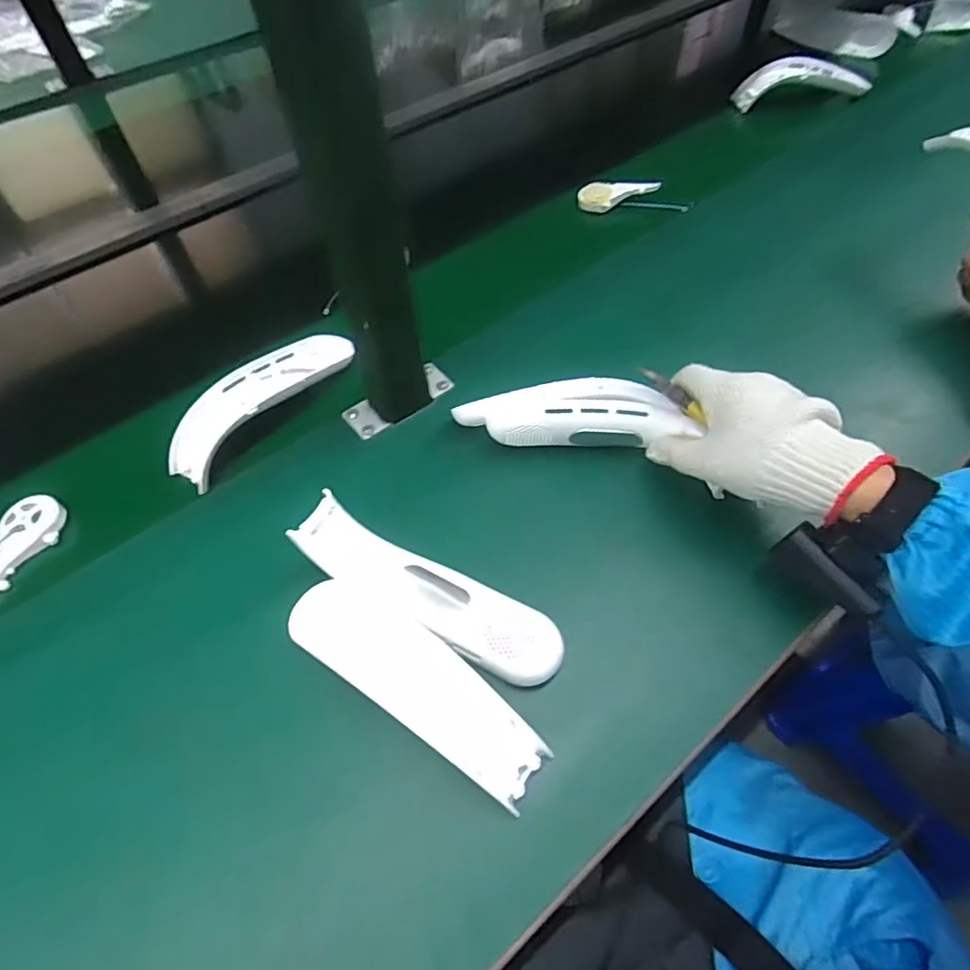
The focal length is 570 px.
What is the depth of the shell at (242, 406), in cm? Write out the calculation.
Opposite edges: (169, 476), (328, 333)
Actual size ≈ 19.5 cm
Apparent size = √((328 - 169)² + (476 - 333)²) = 214 px
Depth = focal length × actual size / apparent size = 570 × 19.5 / 214 = 51.9 cm
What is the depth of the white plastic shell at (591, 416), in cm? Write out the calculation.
Opposite edges: (452, 409), (697, 413)
Actual size ≈ 20.4 cm
Apparent size = √((697 - 452)² + (413 - 409)²) = 245 px
Depth = focal length × actual size / apparent size = 570 × 20.4 / 245 = 47.5 cm
